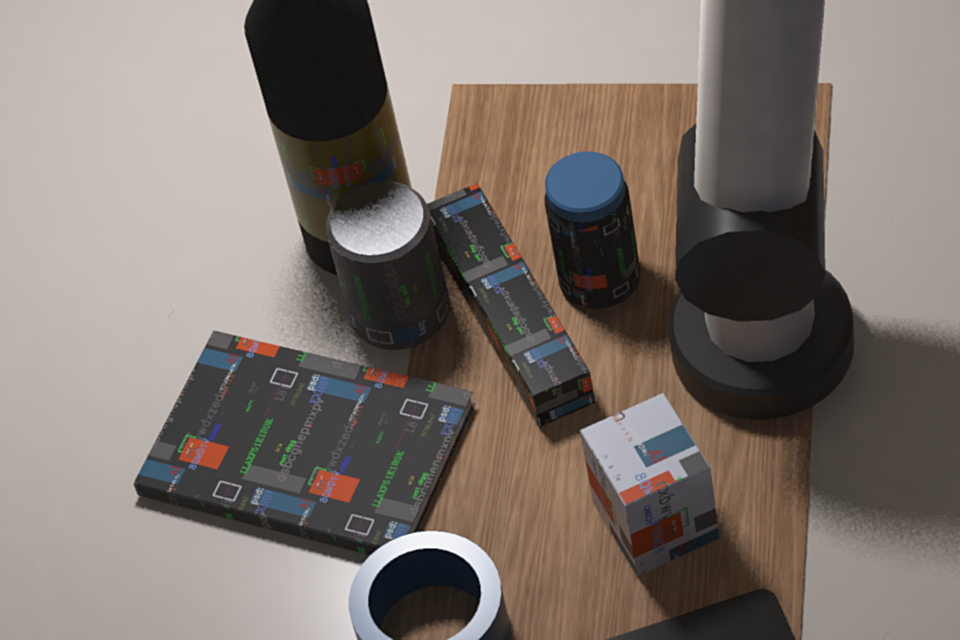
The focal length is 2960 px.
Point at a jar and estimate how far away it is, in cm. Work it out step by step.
Position in the image: (592, 230)
Edge pixels: (550, 236), (633, 223)
Size in the image = √((633 - 550)² + (236 - 223)²) = 84 px
Actual size ≈ 6.0 cm
Depth = focal length · actual size / size in the image = 2960 · 6.0 / 84 = 211.4 cm
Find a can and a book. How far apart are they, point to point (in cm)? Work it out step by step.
Can: pixel (388, 265), depth ≈ 206.5 cm
Book: pixel (305, 444), depth ≈ 208.8 cm
Gap across the image ≈ 13.9 cm
Depth gap = 208.8 - 206.5 = 2.3 cm
Total distance = √(gap across the image² + depth gap²) = √(13.9² + 2.3²) = 14.1 cm
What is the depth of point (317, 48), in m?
2.008
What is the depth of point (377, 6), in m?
2.362
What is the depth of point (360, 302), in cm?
210.6
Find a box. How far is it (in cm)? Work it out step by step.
Position in the image: (650, 484)
Edge pixels: (619, 413), (683, 554)
Size in the image = √((683 - 619)² + (554 - 413)²) = 155 px
Actual size ≈ 10.9 cm
Depth = focal length · actual size / size in the image = 2960 · 10.9 / 155 = 208.2 cm
